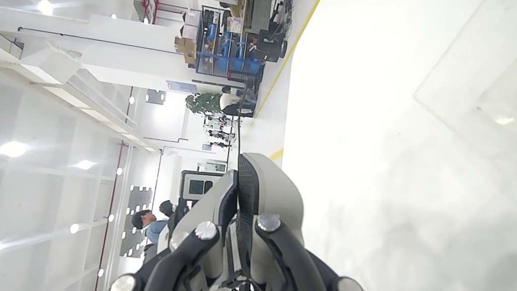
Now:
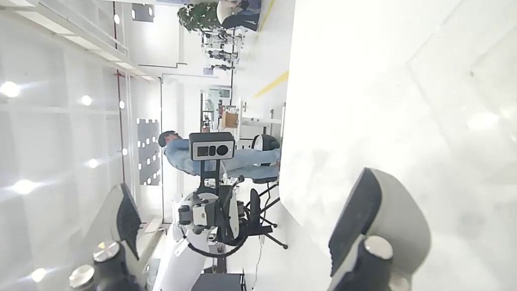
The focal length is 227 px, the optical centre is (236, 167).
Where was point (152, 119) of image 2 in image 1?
[146, 187]
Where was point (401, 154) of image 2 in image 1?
[418, 198]
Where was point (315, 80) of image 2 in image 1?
[312, 142]
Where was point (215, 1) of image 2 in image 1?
[219, 92]
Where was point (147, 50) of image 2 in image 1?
[154, 126]
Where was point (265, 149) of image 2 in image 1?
hidden
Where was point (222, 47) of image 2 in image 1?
[221, 128]
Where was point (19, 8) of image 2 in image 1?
[48, 84]
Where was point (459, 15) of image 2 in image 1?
[449, 66]
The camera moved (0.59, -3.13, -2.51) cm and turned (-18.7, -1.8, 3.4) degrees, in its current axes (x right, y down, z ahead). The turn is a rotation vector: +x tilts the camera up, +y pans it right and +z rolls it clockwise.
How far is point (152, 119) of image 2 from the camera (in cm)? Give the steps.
Same point in image 1: (146, 187)
Lens distortion: small
Without the rotation = (146, 187) rotated by (18.7, 1.8, -3.4) degrees = (152, 117)
Parallax in y = 117 - 119 = -2 px, too small to triangulate
Depth ≈ 657.9 cm
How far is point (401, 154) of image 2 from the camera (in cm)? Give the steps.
Same point in image 1: (418, 198)
Lens distortion: small
Without the rotation = (418, 198) rotated by (18.7, 1.8, -3.4) degrees = (433, 111)
Parallax in y = 111 - 154 = -43 px
Pixels from centre = 111 - 167 = -56 px
Depth = (focal length · move down - pixels from centre · move ahead) / parallax = (227 · (-3.13) - (-56) · (-2.51)) / (-43) = (-710.51 - 140.56) / (-43) = -851.07 / (-43) = 19.8 cm
